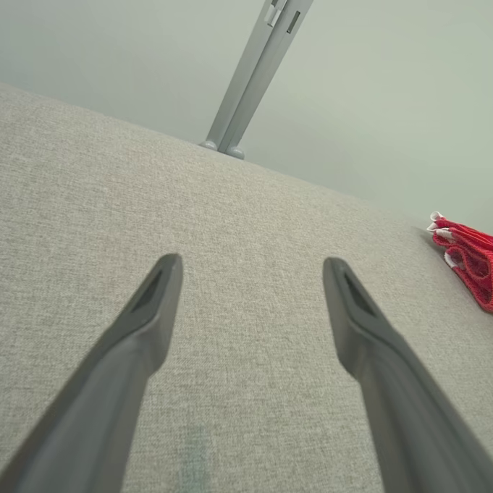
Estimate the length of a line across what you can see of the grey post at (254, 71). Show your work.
Physical size ≈ 6.1 cm
Edges: (237, 64), (272, 79)
Apparent size = √((272 − 237)² + (79 − 64)²) = 38 px
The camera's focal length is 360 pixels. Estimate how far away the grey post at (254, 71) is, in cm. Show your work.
Distance from the camera = focal length × physical size / apparent size = 360 × 6.1 / 38 = 57.8 cm
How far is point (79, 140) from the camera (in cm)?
25.5
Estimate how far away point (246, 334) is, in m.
0.197
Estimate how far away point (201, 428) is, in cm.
15.1
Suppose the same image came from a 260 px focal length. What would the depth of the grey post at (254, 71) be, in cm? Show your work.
Distance from the camera = focal length × physical size / apparent size = 260 × 6.1 / 38 = 41.7 cm
